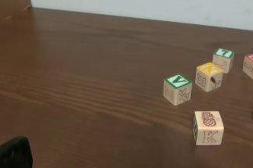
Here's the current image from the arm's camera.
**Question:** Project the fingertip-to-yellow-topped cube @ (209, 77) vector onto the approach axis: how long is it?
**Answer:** 10.2 inches forward.

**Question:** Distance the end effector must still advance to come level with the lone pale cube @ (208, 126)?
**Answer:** Close to 6.2 inches.

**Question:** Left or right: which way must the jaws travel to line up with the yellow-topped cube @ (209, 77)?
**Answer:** Pretty sure it's right.

